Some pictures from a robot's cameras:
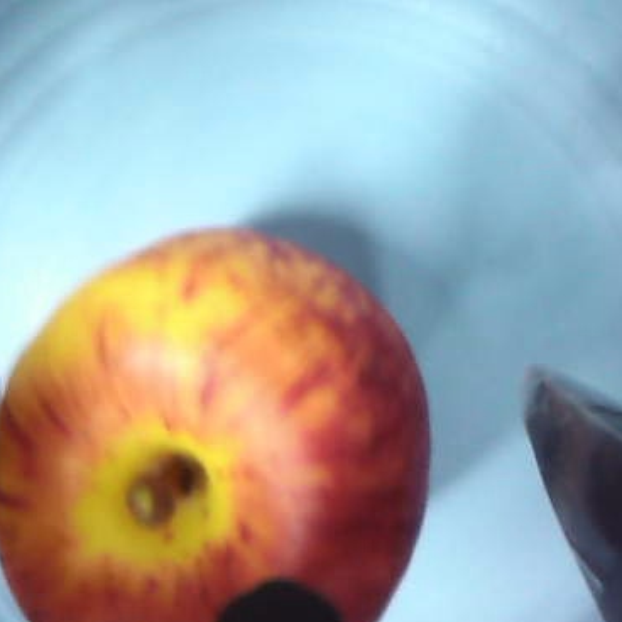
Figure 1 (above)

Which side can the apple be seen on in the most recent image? left
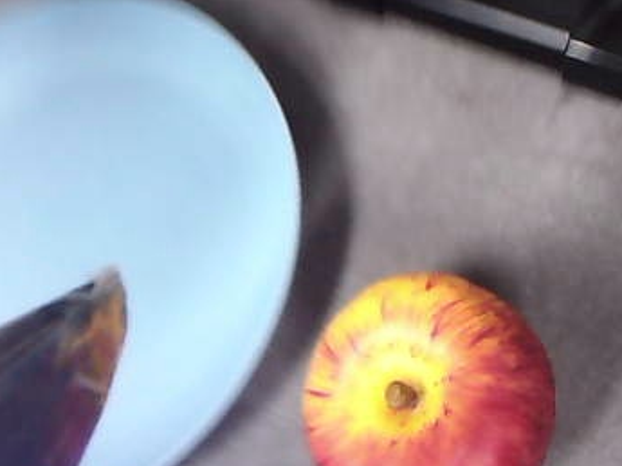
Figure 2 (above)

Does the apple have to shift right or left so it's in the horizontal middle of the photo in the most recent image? left
